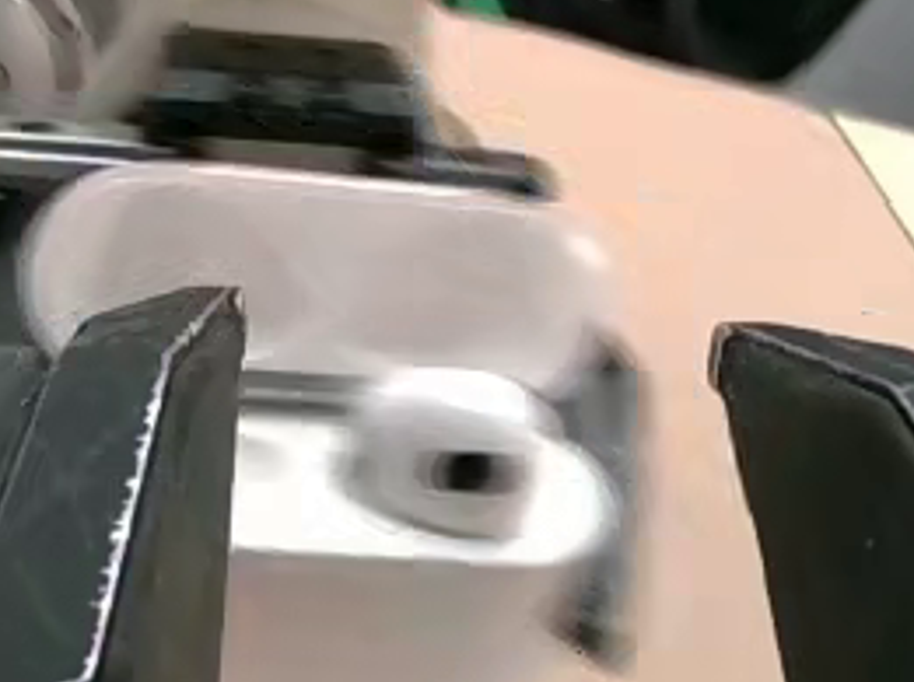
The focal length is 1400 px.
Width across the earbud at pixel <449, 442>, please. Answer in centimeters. about 1.6 cm
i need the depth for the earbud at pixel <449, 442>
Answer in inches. about 4.6 in
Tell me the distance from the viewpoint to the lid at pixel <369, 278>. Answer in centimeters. about 13.2 cm
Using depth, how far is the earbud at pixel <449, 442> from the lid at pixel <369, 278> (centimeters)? about 2.1 cm
